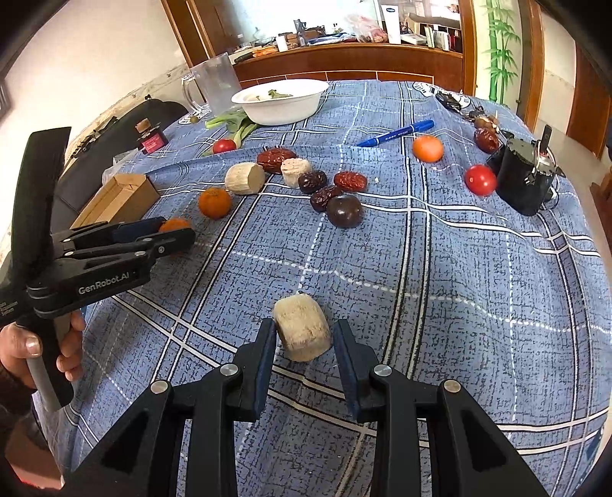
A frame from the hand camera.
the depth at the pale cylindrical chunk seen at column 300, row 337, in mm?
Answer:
105
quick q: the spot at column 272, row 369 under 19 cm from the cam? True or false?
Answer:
True.
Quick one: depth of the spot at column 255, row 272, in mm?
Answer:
171
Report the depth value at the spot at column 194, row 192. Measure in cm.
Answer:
25.4
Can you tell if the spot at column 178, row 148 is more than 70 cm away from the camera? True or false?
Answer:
False.
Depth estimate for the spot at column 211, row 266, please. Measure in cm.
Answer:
18.6
